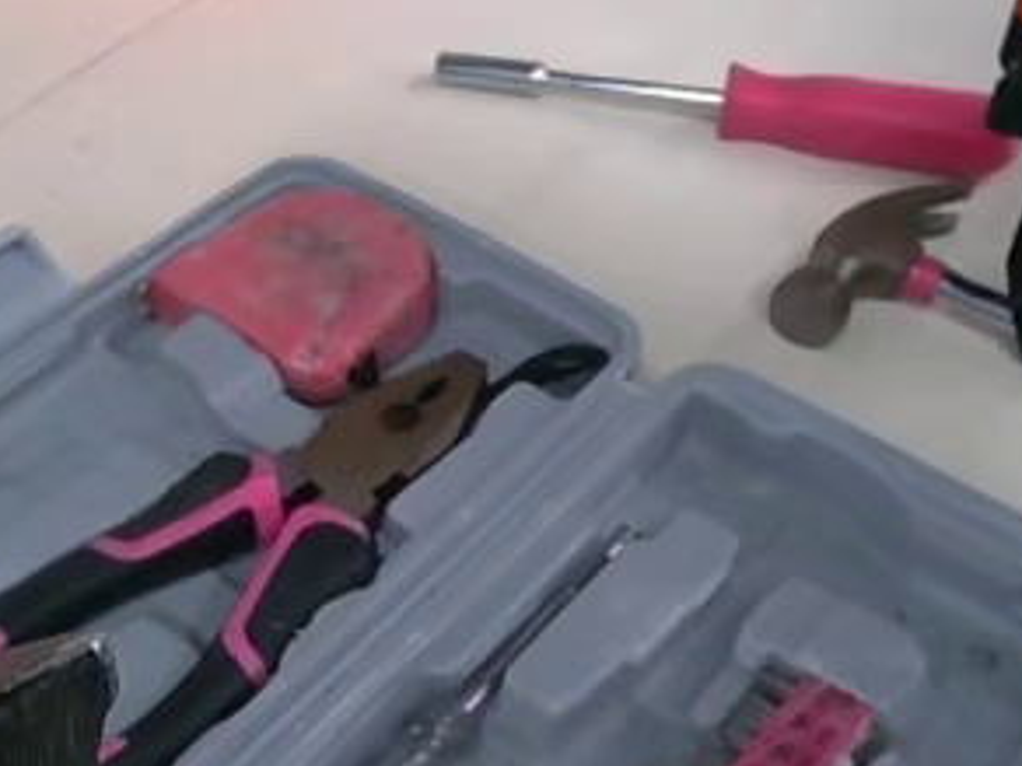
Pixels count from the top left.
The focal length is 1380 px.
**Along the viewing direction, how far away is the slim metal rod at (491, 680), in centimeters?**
~27.6 centimeters

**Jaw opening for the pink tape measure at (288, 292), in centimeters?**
~6.1 centimeters

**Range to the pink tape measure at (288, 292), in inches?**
~13.2 inches

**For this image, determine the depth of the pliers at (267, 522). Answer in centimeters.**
~29.8 centimeters

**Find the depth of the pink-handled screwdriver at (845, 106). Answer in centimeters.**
~39.8 centimeters

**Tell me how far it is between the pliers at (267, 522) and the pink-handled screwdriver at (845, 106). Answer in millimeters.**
~220 millimeters

